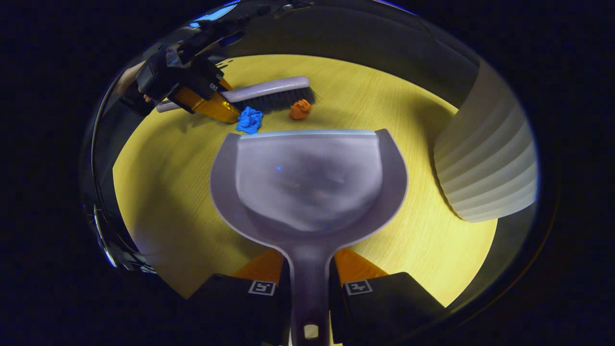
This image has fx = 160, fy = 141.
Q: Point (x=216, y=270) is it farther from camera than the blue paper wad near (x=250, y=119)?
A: nope
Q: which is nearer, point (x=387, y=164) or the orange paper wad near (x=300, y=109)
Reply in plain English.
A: Point (x=387, y=164) is nearer the lens.
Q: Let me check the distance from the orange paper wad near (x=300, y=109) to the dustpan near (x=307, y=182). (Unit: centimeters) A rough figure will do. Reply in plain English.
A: 12 centimeters
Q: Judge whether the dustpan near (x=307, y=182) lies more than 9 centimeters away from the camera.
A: yep
